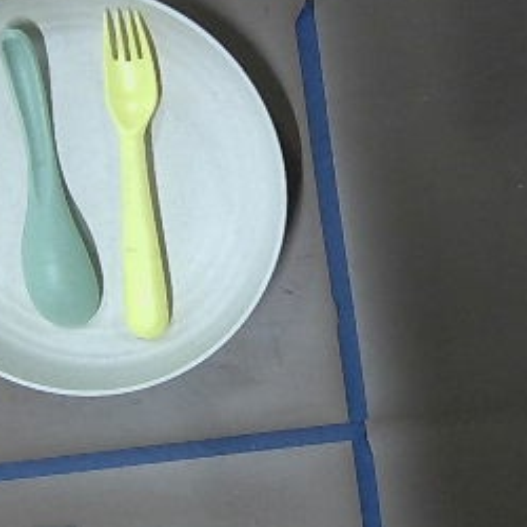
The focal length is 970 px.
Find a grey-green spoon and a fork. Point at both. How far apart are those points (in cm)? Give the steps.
Grey-green spoon: pixel (53, 249), depth ≈ 52.4 cm
Fork: pixel (129, 49), depth ≈ 49.9 cm
Gap across the image ≈ 11.2 cm
Depth gap = 52.4 - 49.9 = 2.5 cm
Distance = √(gap across the image² + depth gap²) = √(11.2² + 2.5²) = 11.5 cm
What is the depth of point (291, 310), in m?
0.533
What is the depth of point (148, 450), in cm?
55.4
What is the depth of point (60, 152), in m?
0.526
